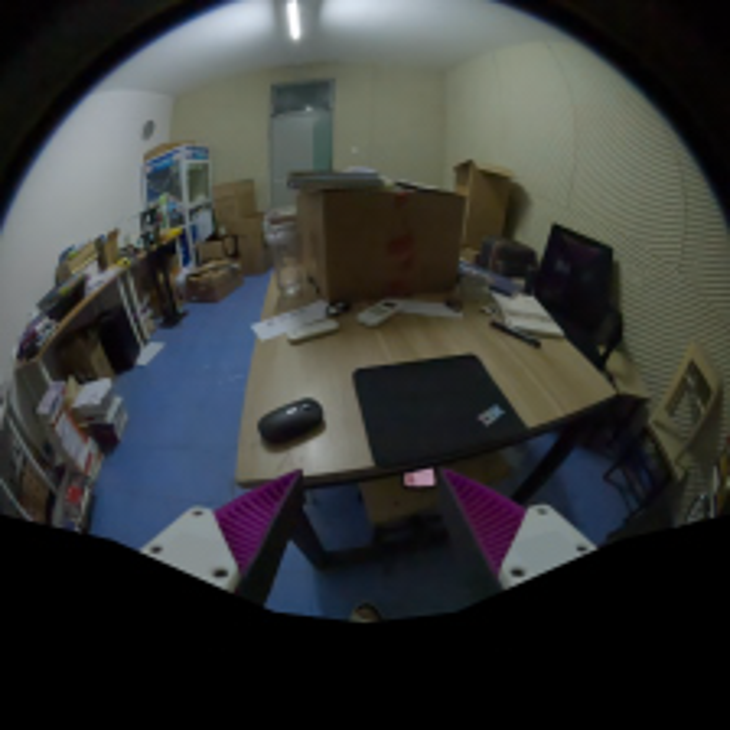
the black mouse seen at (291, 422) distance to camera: 0.4 metres
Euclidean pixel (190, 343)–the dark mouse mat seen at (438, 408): 2.2 metres
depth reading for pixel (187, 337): 2.0 metres
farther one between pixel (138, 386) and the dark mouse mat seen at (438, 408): pixel (138, 386)
